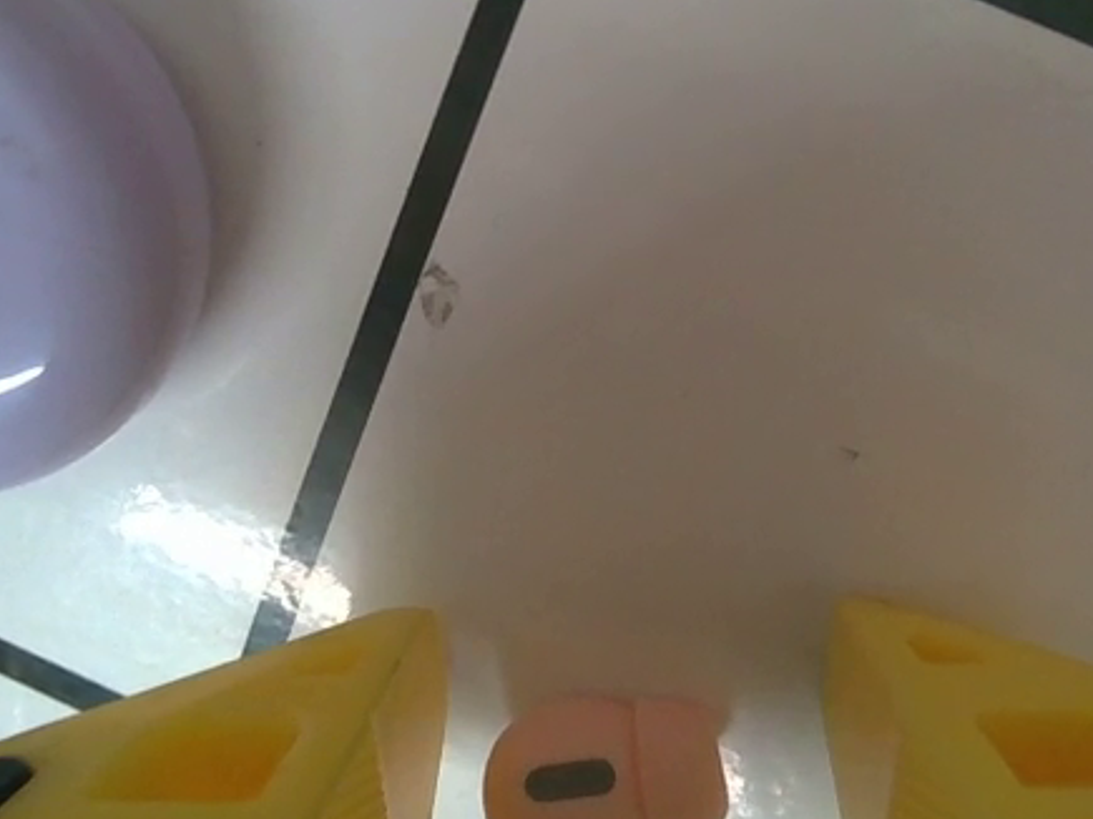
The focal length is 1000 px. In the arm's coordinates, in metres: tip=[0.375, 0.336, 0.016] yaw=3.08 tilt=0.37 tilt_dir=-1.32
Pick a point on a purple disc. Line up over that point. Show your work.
Purple disc: at (13, 209)
Going straight down, the gripper lands at: (637, 642)
Offset right in the image ~ -0.045 m
Offset up in the image ~ 0.043 m
Image right, in the arm's axes = (cos(yaw), sin(yaw)) = (cos(3.08), sin(3.08)) = (-0.998, 0.062)
Image up, in the arm's axes = (-sin(yaw), cos(yaw)) = (-0.062, -0.998)
Move = offset right * image right + offset up * image up = -0.045 * (-0.998, 0.062) + 0.043 * (-0.062, -0.998) = (0.042, -0.046) m
New position = tip + move = (0.375, 0.336) + (0.042, -0.046) = (0.417, 0.290) m
Distance to move = sqrt(0.042**2 + (-0.046)**2) = 0.062 m
Lined up before moving (within 0.02 m)? 0.062 >= 0.02, so no
